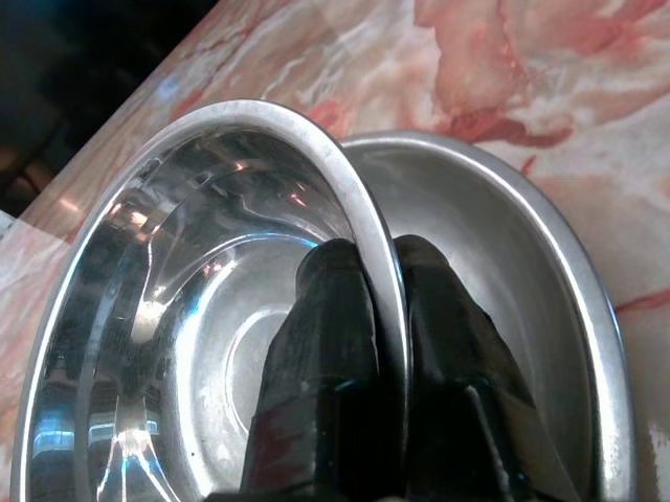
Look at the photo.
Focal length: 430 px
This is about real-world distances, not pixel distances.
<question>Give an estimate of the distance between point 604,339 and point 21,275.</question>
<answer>I get 24.6 in.</answer>
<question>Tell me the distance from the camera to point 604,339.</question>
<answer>3.4 in.</answer>
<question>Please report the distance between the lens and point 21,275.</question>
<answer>I'd say 20.6 in.</answer>
